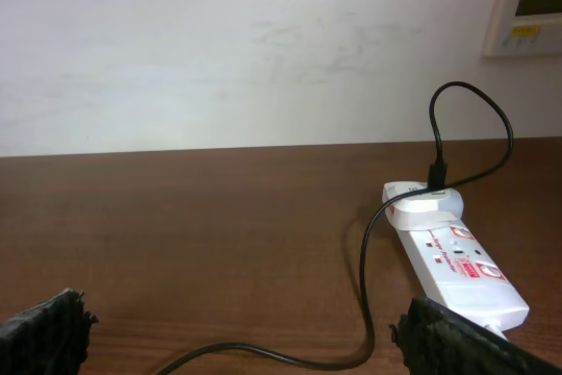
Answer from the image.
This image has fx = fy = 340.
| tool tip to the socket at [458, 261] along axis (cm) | 17 |
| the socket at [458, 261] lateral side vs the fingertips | right |
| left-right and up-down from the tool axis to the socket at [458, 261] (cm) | right by 19, down by 11 |
